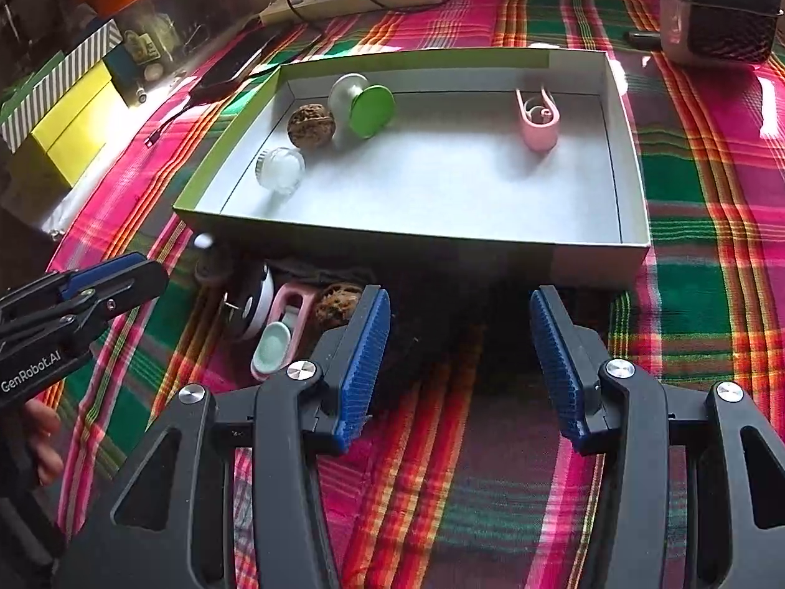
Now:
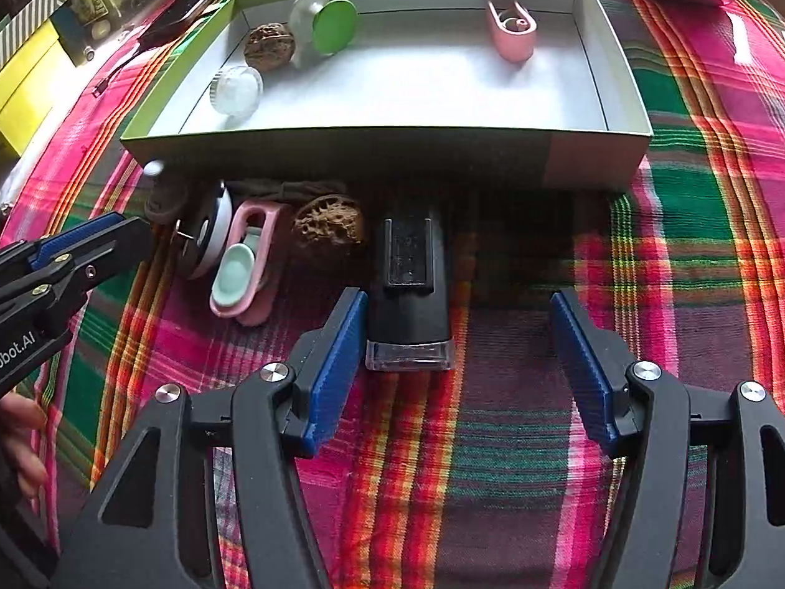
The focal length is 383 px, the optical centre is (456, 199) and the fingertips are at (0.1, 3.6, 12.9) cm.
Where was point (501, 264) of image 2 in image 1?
[504, 354]
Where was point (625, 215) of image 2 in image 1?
[625, 312]
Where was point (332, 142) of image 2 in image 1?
[363, 240]
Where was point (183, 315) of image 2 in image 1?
[227, 372]
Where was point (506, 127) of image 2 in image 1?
[512, 241]
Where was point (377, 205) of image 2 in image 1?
[400, 296]
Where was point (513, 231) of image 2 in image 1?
[518, 324]
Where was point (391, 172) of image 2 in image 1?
[414, 267]
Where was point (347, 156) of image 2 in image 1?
[376, 252]
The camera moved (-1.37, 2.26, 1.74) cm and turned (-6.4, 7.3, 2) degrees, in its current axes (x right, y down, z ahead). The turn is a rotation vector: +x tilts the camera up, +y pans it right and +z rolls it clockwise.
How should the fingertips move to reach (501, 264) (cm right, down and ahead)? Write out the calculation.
In image 1: (504, 354)
Lens distortion: too large to triangulate
Depth ≈ 13.5 cm
Right of the camera = (x − centre x) × depth ÷ focal length = (501 − 456) × 13.5 ÷ 383 = 1.6 cm
Down from the camera = (y − centre y) × depth ÷ focal length = (264 − 199) × 13.5 ÷ 383 = 2.3 cm
Offset = (right, down, depth) − fingertips = (1.6, 2.3, 13.5) − (0.1, 3.6, 12.9) = (1.5, -1.3, 0.6) cm
If I closed now, would that point be between the fingertips? maybe
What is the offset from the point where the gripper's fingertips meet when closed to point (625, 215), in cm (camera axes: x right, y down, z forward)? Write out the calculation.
In image 1: (625, 312)
Lens distortion: too large to triangulate
Depth ≈ 14.2 cm
Right of the camera ≈ 6.8 cm
Down from the camera ≈ 0.6 cm
Offset = (right, down, depth) − fingertips = (6.8, 0.6, 14.2) − (0.1, 3.6, 12.9) = (6.7, -3.0, 1.3) cm
If I closed now, would that point be between the fingertips? no
